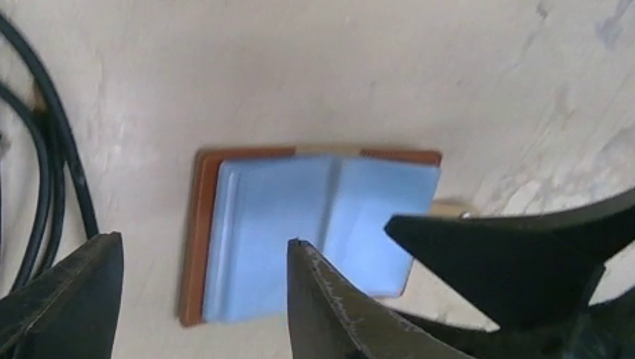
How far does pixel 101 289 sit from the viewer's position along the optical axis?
0.385ft

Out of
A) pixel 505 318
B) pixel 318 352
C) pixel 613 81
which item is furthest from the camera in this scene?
pixel 613 81

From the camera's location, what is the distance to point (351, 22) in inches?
12.56

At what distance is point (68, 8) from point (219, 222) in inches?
5.19

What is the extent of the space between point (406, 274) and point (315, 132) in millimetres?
121

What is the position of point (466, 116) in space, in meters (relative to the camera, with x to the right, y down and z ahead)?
(0.094, -0.041, 0.397)

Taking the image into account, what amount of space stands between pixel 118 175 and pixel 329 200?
12.2 centimetres

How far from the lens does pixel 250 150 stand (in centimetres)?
31.4

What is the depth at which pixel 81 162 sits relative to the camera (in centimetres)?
26.4

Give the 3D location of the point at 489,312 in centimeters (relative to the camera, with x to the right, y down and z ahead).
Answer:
(8.1, 6.4, 30.1)

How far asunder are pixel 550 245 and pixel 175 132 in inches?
6.93

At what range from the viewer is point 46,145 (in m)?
0.238

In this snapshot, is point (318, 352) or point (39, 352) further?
point (318, 352)

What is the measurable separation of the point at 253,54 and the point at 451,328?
156mm

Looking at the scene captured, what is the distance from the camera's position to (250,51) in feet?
0.957

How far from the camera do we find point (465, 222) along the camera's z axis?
0.939 ft

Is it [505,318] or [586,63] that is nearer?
[505,318]

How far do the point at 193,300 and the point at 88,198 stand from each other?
0.097 meters

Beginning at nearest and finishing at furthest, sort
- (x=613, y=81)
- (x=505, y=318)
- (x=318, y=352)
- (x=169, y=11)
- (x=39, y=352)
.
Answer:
(x=39, y=352), (x=318, y=352), (x=169, y=11), (x=505, y=318), (x=613, y=81)

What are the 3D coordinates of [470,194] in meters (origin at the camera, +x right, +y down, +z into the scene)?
(0.104, 0.010, 0.430)

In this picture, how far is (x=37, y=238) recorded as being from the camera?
24.5 centimetres

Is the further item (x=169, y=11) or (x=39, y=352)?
(x=169, y=11)

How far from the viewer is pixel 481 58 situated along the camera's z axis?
38.5cm
